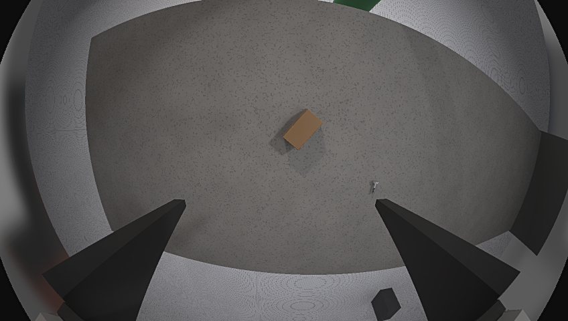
Input: The block at x=302, y=129 vs the bolt at x=375, y=182, which is nearer the lens? Reply in plain English.
Output: Looks like the block.
Input: I'd like the distance from the camera to pixel x=483, y=148. Give it in cm. No need to be exact. Reply in plain English.
Output: 27 cm from the camera.
Input: Tell me the distance from the viewpoint to pixel x=169, y=34. Give it in cm. No need to be exact. Reply in plain English.
Output: 22 cm, roughly.
Input: Estimate the camera's range to pixel x=392, y=3. Give it in cm. No need to be exact. Reply in plain English.
Output: The camera is 64 cm from pixel x=392, y=3.
Input: What is the distance between the bolt at x=375, y=182 and the block at x=302, y=129, measured point to point (cm)? No need to be exact. Reply in plain English.
Output: Roughly 16 cm.
